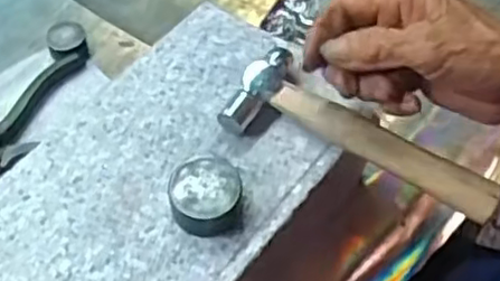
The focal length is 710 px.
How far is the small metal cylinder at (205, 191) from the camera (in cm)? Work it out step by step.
Opposite edges: (205, 155), (205, 237)
Real span ≈ 4.3 cm
Span in pixels = 237 - 155 = 82 px
Distance = focal length × real span / span in pixels = 710 × 4.3 / 82 = 37.2 cm
